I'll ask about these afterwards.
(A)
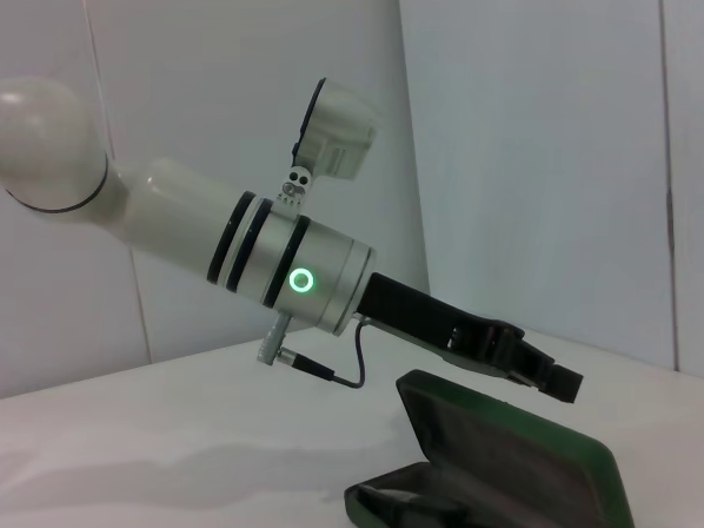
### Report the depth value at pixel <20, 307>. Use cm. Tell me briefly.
Looking through the camera, pixel <20, 307> is about 74.6 cm away.

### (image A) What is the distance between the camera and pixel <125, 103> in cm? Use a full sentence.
From the look of it, pixel <125, 103> is 74.9 cm from the camera.

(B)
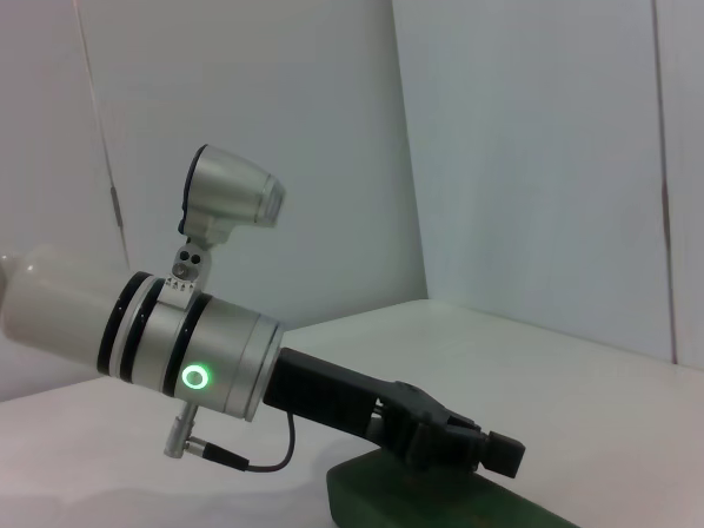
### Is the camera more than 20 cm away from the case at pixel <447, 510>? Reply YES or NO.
YES

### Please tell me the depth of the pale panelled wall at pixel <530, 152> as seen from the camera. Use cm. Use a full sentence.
From the look of it, the pale panelled wall at pixel <530, 152> is 69.7 cm from the camera.

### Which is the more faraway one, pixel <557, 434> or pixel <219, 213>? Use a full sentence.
From the camera's viewpoint, the farther of pixel <557, 434> and pixel <219, 213> is pixel <557, 434>.

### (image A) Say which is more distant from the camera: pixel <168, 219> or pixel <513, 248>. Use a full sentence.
In terms of distance to the camera, between pixel <168, 219> and pixel <513, 248> the larger belongs to pixel <513, 248>.

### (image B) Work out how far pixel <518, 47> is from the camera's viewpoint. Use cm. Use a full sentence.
From where the picture was taken, pixel <518, 47> is about 67.8 cm away.

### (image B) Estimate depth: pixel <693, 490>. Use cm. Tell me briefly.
Pixel <693, 490> appears at a camera distance of 42.3 cm.

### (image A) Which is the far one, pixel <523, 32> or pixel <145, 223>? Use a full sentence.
Of pixel <523, 32> and pixel <145, 223>, the one sitting further away is pixel <523, 32>.

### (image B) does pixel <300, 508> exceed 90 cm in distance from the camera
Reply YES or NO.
NO

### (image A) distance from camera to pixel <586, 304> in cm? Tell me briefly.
Pixel <586, 304> sits 68.0 cm from the camera.

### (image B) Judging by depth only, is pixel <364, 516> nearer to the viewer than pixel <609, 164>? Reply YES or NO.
YES

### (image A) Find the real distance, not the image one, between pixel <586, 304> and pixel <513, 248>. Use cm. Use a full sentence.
The actual distance between pixel <586, 304> and pixel <513, 248> is close to 11.1 cm.

